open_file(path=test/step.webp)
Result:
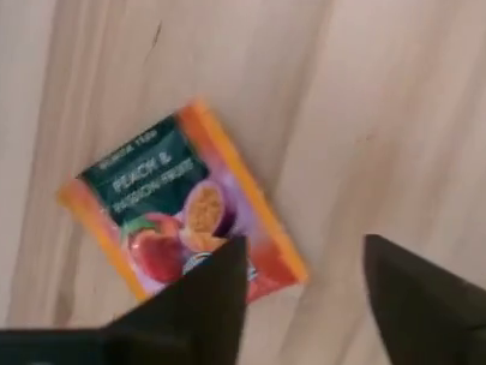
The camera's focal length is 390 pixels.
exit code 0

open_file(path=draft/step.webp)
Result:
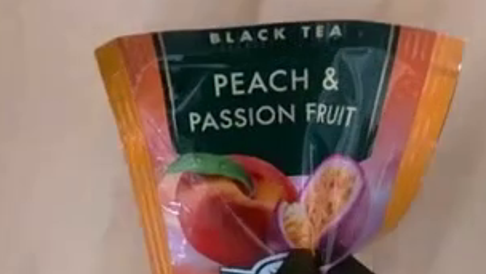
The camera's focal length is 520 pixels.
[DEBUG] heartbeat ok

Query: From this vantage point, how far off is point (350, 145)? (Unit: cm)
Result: About 9.9 cm
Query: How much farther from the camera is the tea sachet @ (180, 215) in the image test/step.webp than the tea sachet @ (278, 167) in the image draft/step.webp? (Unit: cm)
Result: 3.9 cm
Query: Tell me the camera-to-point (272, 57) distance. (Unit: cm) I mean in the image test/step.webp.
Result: About 13.4 cm
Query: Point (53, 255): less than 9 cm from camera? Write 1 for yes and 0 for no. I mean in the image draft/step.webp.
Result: 0
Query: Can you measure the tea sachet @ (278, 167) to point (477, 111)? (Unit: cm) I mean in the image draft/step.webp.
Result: About 4.9 cm
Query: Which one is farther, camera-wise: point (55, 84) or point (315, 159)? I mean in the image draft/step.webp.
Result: Point (55, 84)
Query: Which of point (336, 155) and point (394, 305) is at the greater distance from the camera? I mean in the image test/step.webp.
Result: Point (336, 155)
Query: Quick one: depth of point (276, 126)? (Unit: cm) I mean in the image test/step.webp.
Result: About 13.8 cm
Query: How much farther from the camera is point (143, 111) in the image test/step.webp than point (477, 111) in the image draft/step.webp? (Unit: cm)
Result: 2.9 cm
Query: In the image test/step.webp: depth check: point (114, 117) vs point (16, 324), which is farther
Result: Point (16, 324)
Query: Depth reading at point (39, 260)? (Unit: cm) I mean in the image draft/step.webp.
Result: About 13.8 cm
